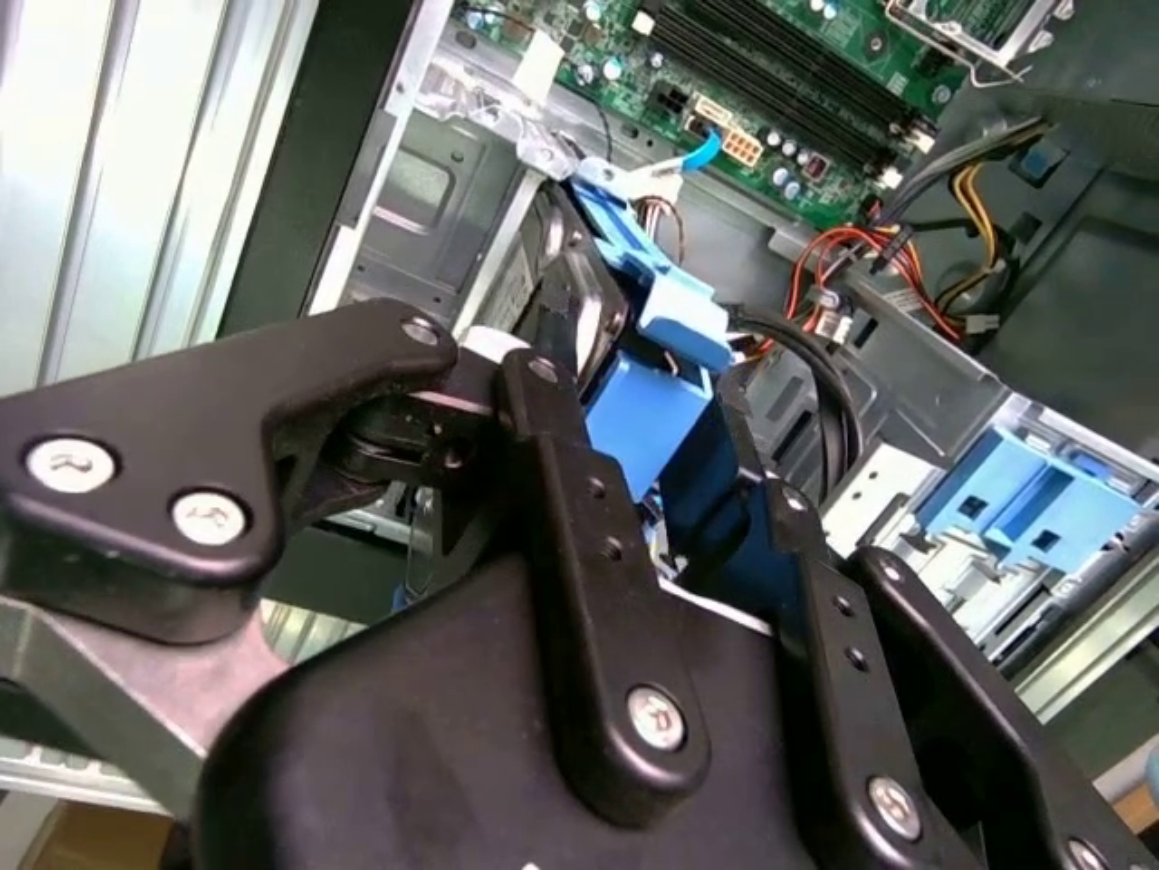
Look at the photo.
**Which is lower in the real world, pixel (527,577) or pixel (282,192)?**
pixel (282,192)

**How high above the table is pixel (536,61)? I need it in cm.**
6.8 centimetres

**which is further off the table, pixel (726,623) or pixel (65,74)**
pixel (726,623)

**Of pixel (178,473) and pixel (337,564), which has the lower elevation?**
pixel (337,564)

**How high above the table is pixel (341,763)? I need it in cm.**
32.9 centimetres

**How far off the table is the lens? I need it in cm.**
36.5 centimetres

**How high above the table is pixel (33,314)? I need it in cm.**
0.0 centimetres

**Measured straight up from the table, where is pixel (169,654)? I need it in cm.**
31.7 centimetres

